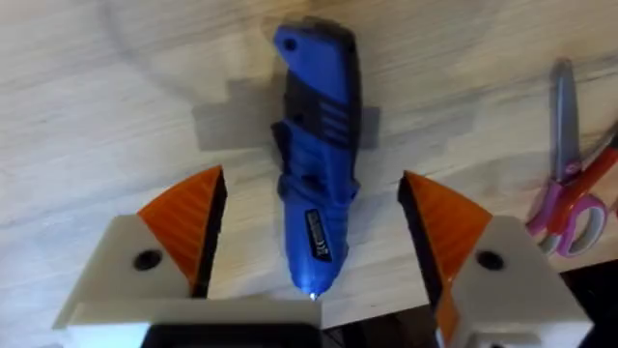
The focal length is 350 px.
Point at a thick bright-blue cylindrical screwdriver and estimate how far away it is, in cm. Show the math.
Pixel: (317, 174)
Opposite edges: (281, 157), (356, 158)
Apparent span = √((356 − 281)² + (158 − 157)²) = 75 px
Actual span ≈ 4.7 cm
Distance = focal length × actual span ÷ apparent span = 350 × 4.7 ÷ 75 = 21.9 cm
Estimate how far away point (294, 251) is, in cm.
26.0
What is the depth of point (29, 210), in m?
0.26
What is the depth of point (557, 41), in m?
0.23
